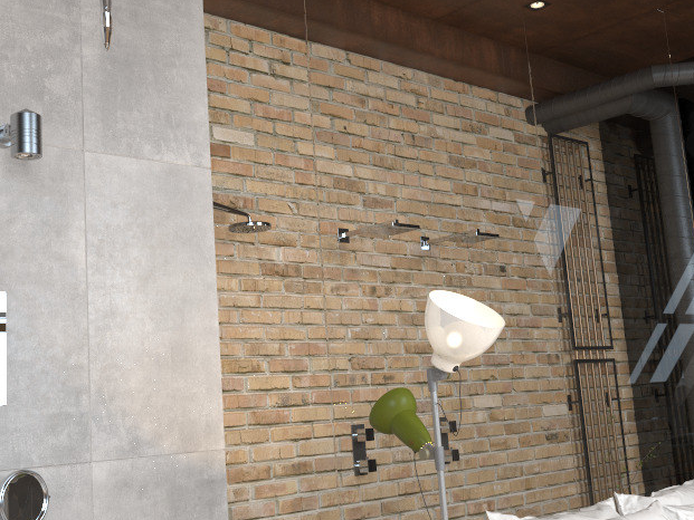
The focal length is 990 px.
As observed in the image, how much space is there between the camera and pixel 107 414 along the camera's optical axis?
3559 millimetres

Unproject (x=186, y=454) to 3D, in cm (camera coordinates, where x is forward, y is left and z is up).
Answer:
(376, 61, -73)

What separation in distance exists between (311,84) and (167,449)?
1455 mm

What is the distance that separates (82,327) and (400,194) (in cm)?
130

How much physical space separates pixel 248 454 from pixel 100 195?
1456mm

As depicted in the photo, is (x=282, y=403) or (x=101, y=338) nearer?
(x=101, y=338)

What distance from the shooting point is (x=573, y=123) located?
4840 millimetres

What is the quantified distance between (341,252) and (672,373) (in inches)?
91.4

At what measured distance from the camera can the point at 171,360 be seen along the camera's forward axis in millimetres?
3778

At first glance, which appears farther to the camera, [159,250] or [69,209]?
[159,250]

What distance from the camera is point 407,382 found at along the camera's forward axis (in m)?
3.73

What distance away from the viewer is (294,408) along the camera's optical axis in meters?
4.71

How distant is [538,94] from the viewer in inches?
184

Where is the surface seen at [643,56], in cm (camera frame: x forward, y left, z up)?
(545, -164, 113)

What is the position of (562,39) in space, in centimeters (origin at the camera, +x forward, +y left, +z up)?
(490, -107, 110)

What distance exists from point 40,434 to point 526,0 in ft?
9.77

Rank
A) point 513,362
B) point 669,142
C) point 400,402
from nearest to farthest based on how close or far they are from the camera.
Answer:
point 400,402
point 513,362
point 669,142

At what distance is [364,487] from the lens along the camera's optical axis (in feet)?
11.5

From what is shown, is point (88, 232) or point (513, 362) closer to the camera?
point (88, 232)

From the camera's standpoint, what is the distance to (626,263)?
4955 millimetres

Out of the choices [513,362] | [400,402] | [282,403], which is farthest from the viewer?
[282,403]

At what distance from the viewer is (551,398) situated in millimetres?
4333

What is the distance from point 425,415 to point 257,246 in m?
1.35
